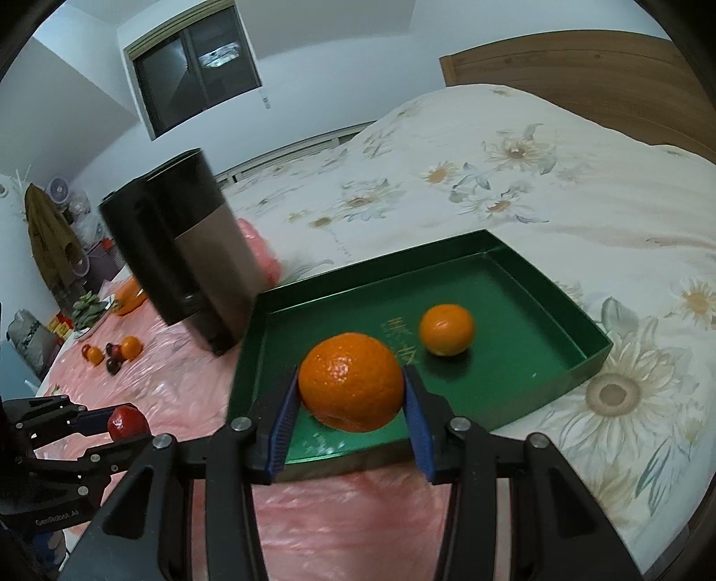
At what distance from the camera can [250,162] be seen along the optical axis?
1.744 meters

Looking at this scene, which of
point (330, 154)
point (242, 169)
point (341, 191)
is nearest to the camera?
point (341, 191)

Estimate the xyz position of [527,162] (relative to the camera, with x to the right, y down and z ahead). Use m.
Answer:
(0.362, -0.282, 0.425)

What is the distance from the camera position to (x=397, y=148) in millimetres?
709

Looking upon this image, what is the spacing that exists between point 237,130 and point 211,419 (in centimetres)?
201.6

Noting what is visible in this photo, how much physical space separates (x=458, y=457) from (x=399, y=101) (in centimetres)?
219.9

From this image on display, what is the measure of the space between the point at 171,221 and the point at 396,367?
26.1 cm

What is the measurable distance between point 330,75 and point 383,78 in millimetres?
381

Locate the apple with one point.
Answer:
[128, 423]

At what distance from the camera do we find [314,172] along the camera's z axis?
37.60 inches

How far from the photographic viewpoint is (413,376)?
0.343 ft

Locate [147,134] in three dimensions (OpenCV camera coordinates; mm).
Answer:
(-1546, -1257, 1374)

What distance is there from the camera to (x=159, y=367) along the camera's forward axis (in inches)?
12.02

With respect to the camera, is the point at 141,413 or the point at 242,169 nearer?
the point at 141,413

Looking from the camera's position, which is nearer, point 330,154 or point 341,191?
point 341,191

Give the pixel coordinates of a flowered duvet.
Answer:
[537, 188]

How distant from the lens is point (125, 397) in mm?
264

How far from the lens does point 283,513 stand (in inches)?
5.34

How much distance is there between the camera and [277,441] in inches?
2.94
